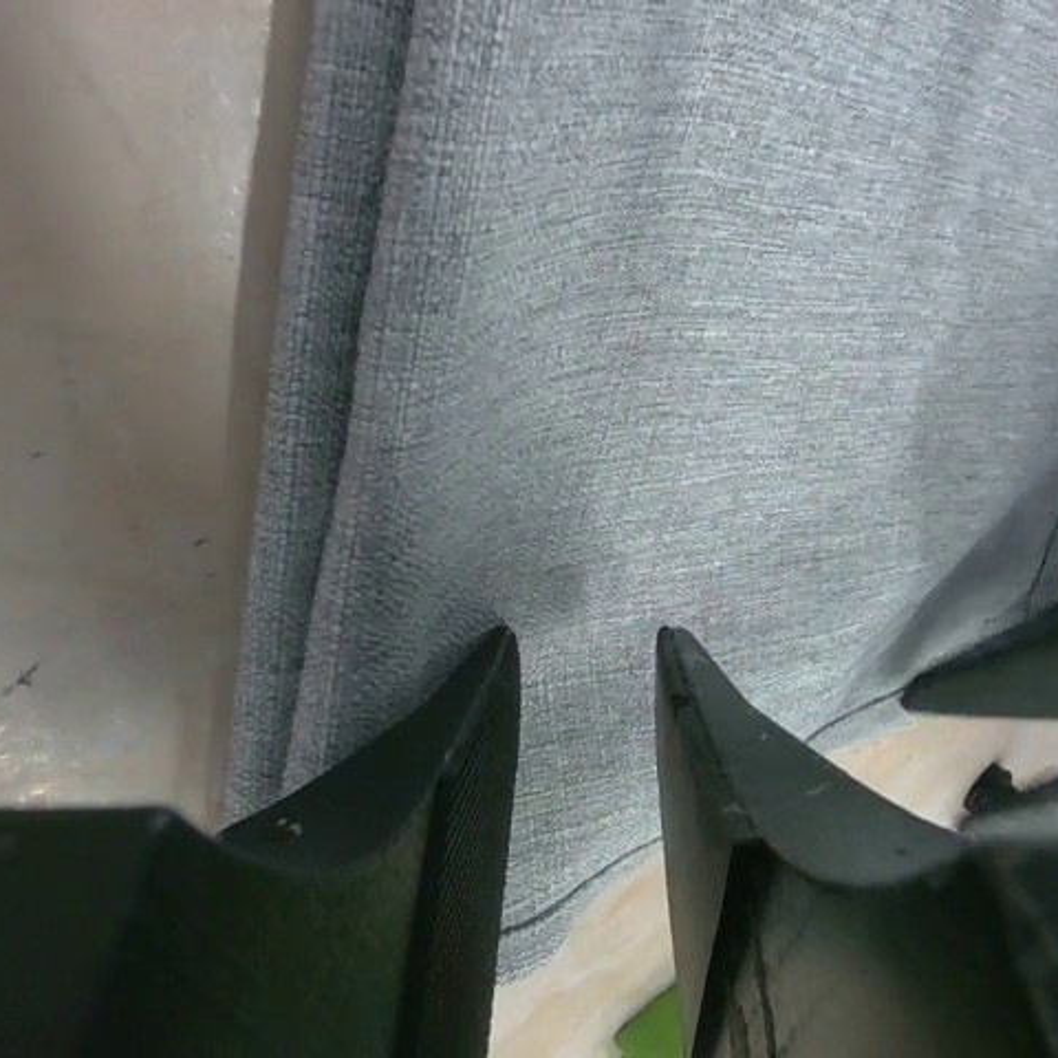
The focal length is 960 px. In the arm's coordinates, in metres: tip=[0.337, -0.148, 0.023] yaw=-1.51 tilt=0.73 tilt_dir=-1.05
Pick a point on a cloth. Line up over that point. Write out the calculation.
Cloth: pixel (741, 265)
Where the gripper would land: (548, 623)
Error right in the picture: about 0.036 m
Error up in the picture: about 0.052 m
Picture right, in the arm's axes = (cos(yaw), sin(yaw)) = (cos(-1.51), sin(-1.51)) = (0.061, -0.998)
Picture up, in the arm's axes = (-sin(yaw), cos(yaw)) = (0.998, 0.061)
Move = error right * picture right + error up * picture up = 0.036 * (0.061, -0.998) + 0.052 * (0.998, 0.061) = (0.054, -0.033) m
Goal = tip + move = (0.337, -0.148) + (0.054, -0.033) = (0.391, -0.181) m
Distance to move = sqrt(0.054^2 + (-0.033)^2) = 0.063 m
Already lined up (within 0.02 m)? 0.063 >= 0.02, so no
